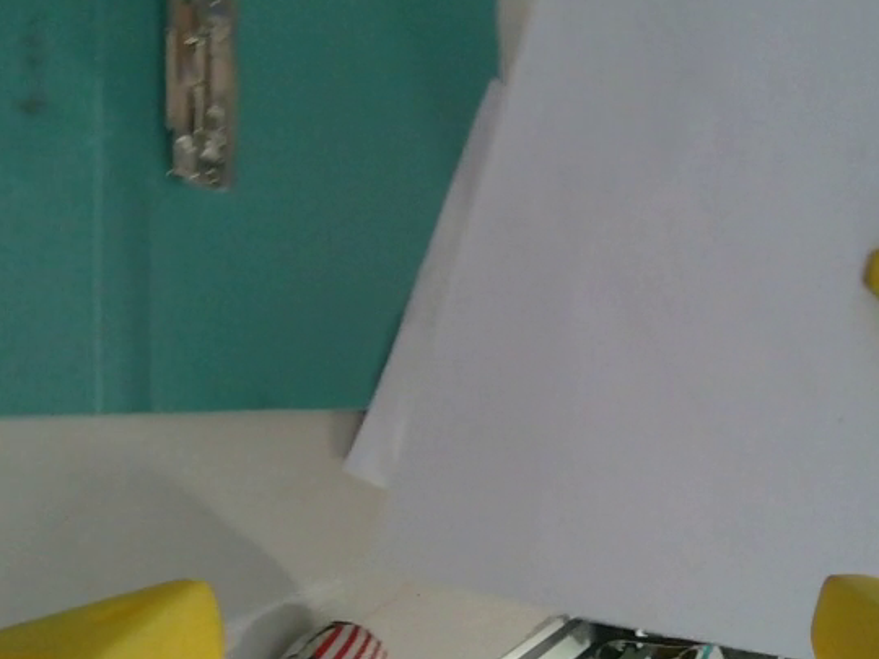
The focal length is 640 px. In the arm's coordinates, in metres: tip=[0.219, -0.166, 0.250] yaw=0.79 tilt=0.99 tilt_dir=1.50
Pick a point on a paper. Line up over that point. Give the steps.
Paper: pixel (676, 420)
Spot straight below the gripper: (61, 518)
Offset right in the picture: about 0.148 m
Offset up in the picture: about 0.035 m
Picture right, in the arm's axes = (cos(yaw), sin(yaw)) = (cos(0.79), sin(0.79)) = (0.704, 0.710)
Picture up, in the arm's axes = (-sin(yaw), cos(yaw)) = (-0.710, 0.704)
Move = offset right * picture right + offset up * picture up = 0.148 * (0.704, 0.710) + 0.035 * (-0.710, 0.704) = (0.079, 0.130) m
New position = tip + move = (0.219, -0.166) + (0.079, 0.130) = (0.298, -0.036) m
Length of the move = sqrt(0.079^2 + 0.130^2) = 0.152 m
Lined up already (within 0.02 m)? 0.152 >= 0.02, so no
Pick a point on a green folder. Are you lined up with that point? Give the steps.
Green folder: pixel (144, 292)
Spot straight below the gripper: (61, 518)
Offset right in the picture: about 0.023 m
Offset up in the picture: about 0.095 m
Picture right, in the arm's axes = (cos(yaw), sin(yaw)) = (cos(0.79), sin(0.79)) = (0.704, 0.710)
Picture up, in the arm's axes = (-sin(yaw), cos(yaw)) = (-0.710, 0.704)
Move = offset right * picture right + offset up * picture up = 0.023 * (0.704, 0.710) + 0.095 * (-0.710, 0.704) = (-0.051, 0.083) m
New position = tip + move = (0.219, -0.166) + (-0.051, 0.083) = (0.168, -0.083) m
Length of the move = sqrt((-0.051)^2 + 0.083^2) = 0.097 m
Lined up (within 0.02 m)? 0.097 >= 0.02, so no
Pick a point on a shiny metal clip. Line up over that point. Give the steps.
Shiny metal clip: pixel (202, 18)
Spot straight below the gripper: (61, 518)
Offset right in the picture: about 0.038 m
Offset up in the picture: about 0.229 m
Picture right, in the arm's axes = (cos(yaw), sin(yaw)) = (cos(0.79), sin(0.79)) = (0.704, 0.710)
Picture up, in the arm's axes = (-sin(yaw), cos(yaw)) = (-0.710, 0.704)
Move = offset right * picture right + offset up * picture up = 0.038 * (0.704, 0.710) + 0.229 * (-0.710, 0.704) = (-0.136, 0.188) m
New position = tip + move = (0.219, -0.166) + (-0.136, 0.188) = (0.083, 0.022) m
Length of the move = sqrt((-0.136)^2 + 0.188^2) = 0.232 m
Lined up already (within 0.02 m)? 0.232 >= 0.02, so no
